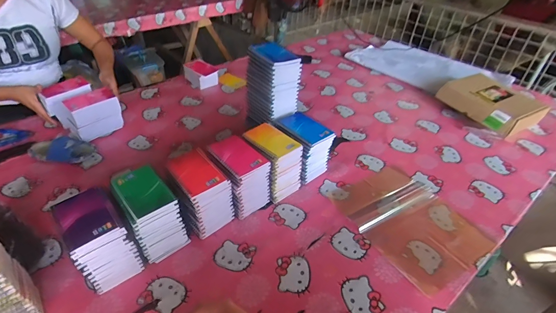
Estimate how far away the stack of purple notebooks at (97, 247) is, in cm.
60.7
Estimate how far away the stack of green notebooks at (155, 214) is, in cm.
66.8
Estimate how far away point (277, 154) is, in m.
0.756
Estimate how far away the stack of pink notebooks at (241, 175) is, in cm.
76.7
